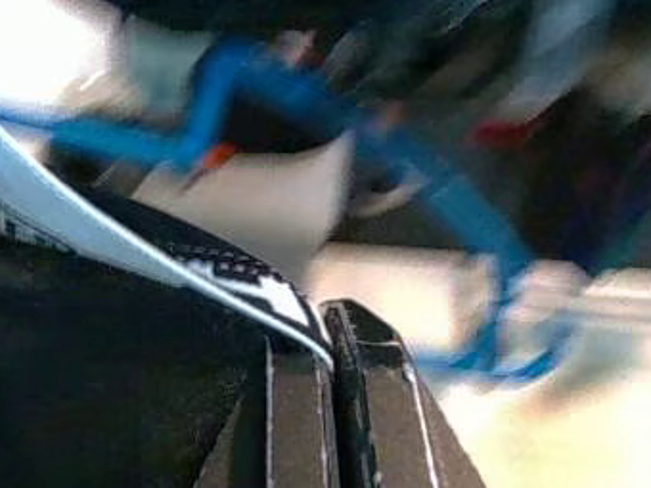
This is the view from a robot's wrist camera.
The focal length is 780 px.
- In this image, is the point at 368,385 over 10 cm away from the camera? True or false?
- false
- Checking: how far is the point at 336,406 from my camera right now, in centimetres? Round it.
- 8 cm
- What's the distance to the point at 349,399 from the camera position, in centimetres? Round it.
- 8 cm
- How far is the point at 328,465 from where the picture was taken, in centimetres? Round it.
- 8 cm
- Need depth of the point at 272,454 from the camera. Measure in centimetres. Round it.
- 8 cm
